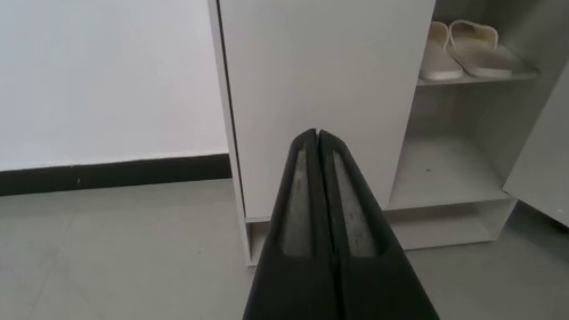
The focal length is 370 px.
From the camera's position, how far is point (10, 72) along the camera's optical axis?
64.5 centimetres

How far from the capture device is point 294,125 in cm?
45.9

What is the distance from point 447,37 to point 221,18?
1.245 feet

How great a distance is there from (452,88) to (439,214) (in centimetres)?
25.4

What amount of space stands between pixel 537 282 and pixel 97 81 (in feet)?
2.806

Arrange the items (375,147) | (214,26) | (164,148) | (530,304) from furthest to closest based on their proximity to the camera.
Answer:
(164,148) → (530,304) → (375,147) → (214,26)

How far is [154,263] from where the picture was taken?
0.682m

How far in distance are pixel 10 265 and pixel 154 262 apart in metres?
0.266

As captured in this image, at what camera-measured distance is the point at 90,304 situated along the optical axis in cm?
62.7

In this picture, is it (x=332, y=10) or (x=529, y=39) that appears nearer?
(x=332, y=10)

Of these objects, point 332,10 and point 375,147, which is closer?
point 332,10

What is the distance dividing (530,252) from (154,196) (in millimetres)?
748

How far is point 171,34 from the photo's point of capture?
63.0 centimetres

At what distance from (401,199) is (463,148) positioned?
0.643 feet

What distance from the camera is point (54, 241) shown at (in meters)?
0.724

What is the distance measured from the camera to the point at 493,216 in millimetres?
681

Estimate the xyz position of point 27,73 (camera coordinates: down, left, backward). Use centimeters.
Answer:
(-15.1, 44.5, -64.8)

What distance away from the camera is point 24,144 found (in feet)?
2.412

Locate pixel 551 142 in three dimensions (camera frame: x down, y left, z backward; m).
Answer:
(-0.025, -0.381, -0.530)

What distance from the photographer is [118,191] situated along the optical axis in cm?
81.3

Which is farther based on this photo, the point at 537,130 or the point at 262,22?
the point at 537,130

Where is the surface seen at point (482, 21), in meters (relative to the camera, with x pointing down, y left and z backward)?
(-0.251, -0.356, -0.667)

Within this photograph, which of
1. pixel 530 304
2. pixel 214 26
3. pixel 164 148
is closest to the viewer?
pixel 214 26
